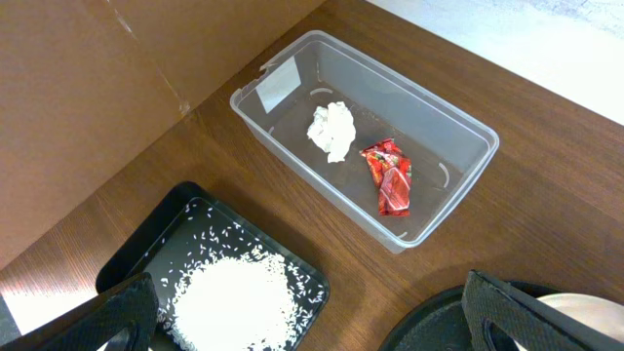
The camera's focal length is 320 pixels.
- my fingertips and the red wrapper: how far apart? Give it in inches. Leave out the unit.
= 14.4
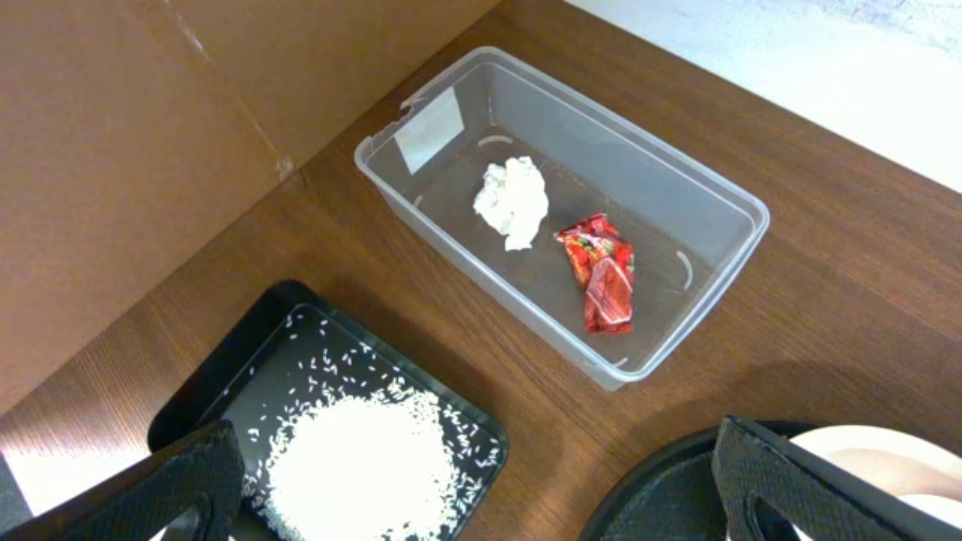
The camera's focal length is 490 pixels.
- my fingertips and the red wrapper: how far apart? Give it in inches. Leave out the unit.
= 14.4
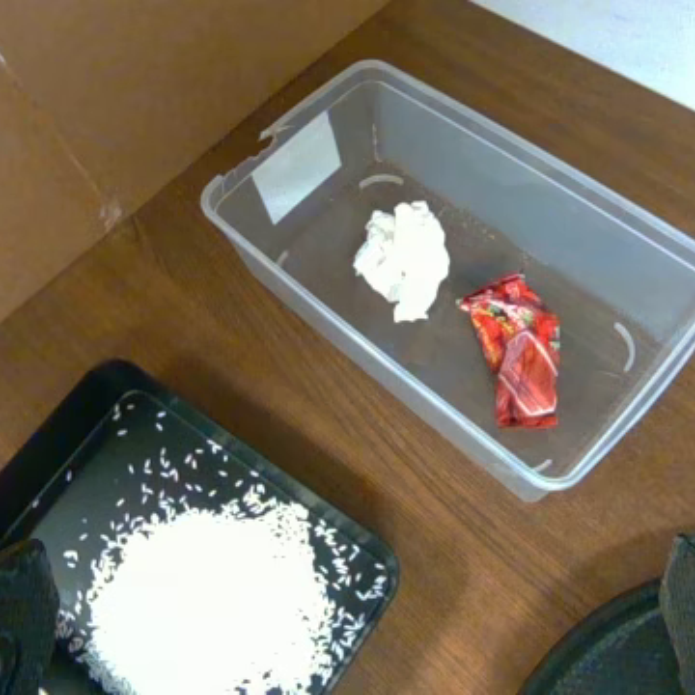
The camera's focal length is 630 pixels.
- my fingertips and the red wrapper: how far apart? Give it in inches. Leave out the unit.
= 14.4
